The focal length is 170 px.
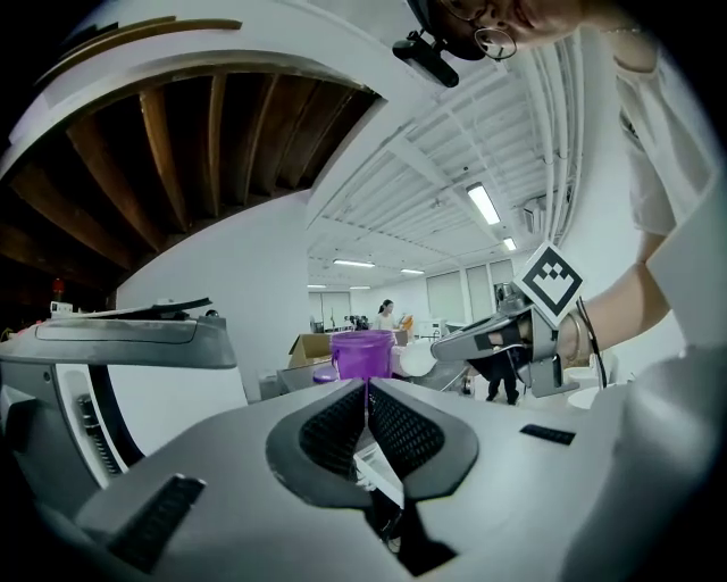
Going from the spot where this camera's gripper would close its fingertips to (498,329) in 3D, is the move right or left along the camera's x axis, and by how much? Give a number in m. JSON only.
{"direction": "right", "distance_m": 0.136}

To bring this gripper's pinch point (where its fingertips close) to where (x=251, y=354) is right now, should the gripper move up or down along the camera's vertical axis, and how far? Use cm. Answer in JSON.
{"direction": "down", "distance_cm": 53.8}

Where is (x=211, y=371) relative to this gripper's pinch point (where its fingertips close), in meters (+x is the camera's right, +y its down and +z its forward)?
(-0.304, 0.102, 0.141)

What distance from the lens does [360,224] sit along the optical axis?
9.763 ft

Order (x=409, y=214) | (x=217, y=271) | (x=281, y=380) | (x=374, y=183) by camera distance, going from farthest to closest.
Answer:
(x=409, y=214), (x=374, y=183), (x=217, y=271), (x=281, y=380)

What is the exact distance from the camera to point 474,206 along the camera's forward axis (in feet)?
7.433

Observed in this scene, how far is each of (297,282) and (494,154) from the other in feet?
8.670

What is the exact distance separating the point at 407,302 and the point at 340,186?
3826 millimetres

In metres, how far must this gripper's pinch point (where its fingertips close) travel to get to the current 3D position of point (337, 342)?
0.284

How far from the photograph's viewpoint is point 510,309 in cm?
15.6

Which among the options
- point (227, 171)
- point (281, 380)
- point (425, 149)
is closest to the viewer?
point (281, 380)

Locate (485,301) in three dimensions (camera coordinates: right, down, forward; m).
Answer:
(3.477, 0.295, 4.294)

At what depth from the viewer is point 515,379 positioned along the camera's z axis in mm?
160

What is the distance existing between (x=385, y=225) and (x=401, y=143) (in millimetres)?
1793

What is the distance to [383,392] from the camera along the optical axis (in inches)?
3.49

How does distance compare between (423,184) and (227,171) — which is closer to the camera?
(227,171)

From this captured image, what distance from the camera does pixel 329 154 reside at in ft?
4.561

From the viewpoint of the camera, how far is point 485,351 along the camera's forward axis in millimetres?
161

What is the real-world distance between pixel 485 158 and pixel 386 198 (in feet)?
4.475

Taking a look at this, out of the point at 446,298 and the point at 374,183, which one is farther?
the point at 446,298

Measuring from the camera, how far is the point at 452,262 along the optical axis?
14.541 feet

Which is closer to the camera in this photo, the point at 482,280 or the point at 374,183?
the point at 374,183

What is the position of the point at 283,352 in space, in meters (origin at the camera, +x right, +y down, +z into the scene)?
(-0.841, 0.645, 1.642)

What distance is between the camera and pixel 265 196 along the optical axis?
1.403 meters

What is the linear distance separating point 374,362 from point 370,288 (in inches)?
186.44

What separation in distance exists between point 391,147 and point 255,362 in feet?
7.522

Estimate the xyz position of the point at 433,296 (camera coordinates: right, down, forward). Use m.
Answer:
(2.036, 0.136, 4.810)
